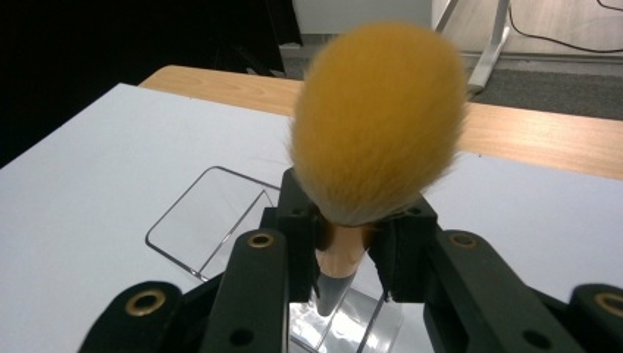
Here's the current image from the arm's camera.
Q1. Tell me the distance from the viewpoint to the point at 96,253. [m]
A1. It's 0.32 m away.

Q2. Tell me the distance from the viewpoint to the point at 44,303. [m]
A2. Approximately 0.29 m.

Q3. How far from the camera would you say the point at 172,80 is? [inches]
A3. Somewhere near 23 in.

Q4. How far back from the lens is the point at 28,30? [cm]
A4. 80 cm, roughly.

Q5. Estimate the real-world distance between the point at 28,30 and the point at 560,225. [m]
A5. Straight line: 1.13 m.

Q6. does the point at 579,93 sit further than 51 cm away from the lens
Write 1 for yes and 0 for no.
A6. 1

